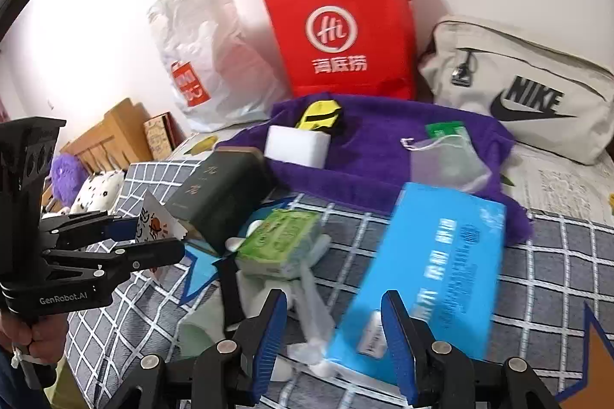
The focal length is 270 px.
* **Distance (the white sponge block @ (291, 145), the Nike bag @ (511, 83)):** 13 in.
